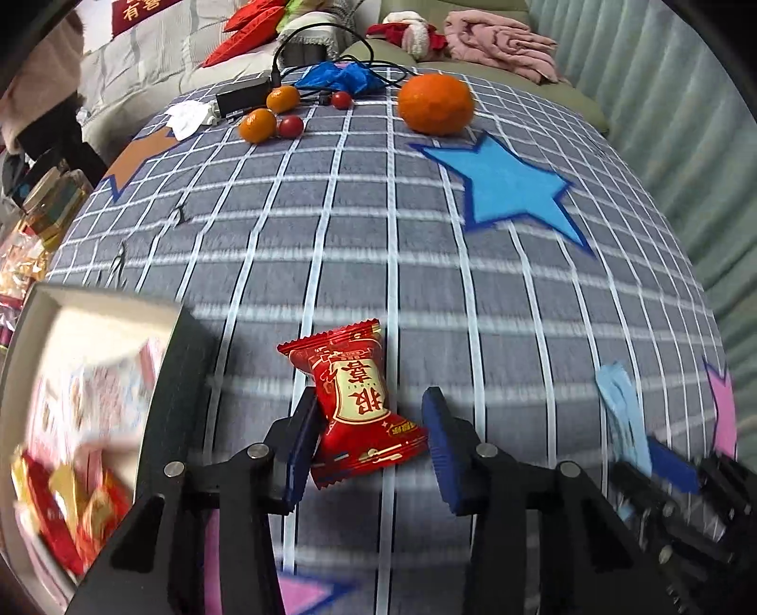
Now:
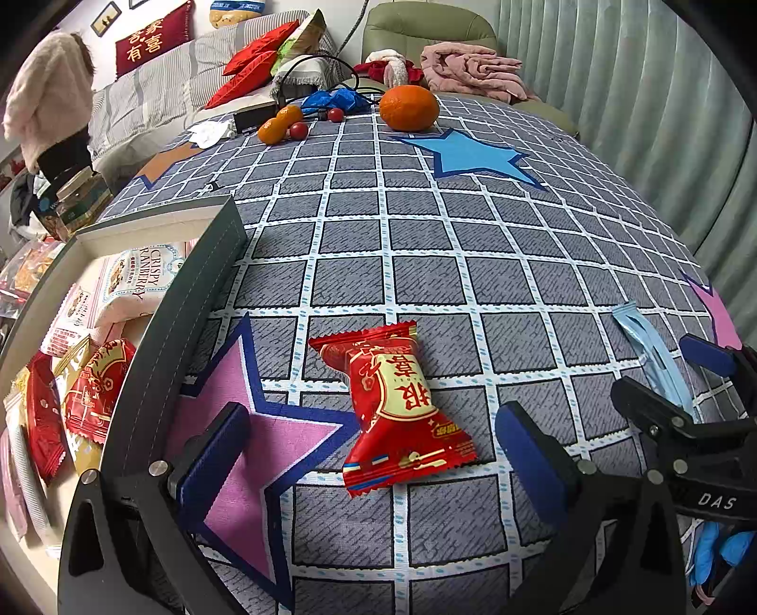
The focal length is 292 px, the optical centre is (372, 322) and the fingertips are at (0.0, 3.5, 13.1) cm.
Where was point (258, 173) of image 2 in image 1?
[233, 200]
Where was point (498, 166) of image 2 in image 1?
[541, 209]
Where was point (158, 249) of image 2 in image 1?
[111, 369]
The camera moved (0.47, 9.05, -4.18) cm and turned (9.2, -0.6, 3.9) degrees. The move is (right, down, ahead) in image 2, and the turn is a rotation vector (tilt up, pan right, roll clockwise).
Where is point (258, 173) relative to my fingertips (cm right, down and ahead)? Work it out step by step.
In image 1: (233, 200)
Lens distortion: too large to triangulate
Depth ≈ 23.8 cm
Right of the camera ≈ -10.9 cm
Down from the camera ≈ -14.3 cm
From the fingertips = (right, down, depth) − fingertips = (-10.9, -14.3, 23.8) − (0.0, 3.5, 13.1) = (-10.9, -17.8, 10.7) cm
Is that point where the fingertips would close? no
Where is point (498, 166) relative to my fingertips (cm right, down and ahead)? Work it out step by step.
In image 1: (541, 209)
Lens distortion: too large to triangulate
Depth ≈ 24.6 cm
Right of the camera ≈ 12.9 cm
Down from the camera ≈ -15.9 cm
From the fingertips = (right, down, depth) − fingertips = (12.9, -15.9, 24.6) − (0.0, 3.5, 13.1) = (12.9, -19.4, 11.5) cm
Is that point where the fingertips would close? no
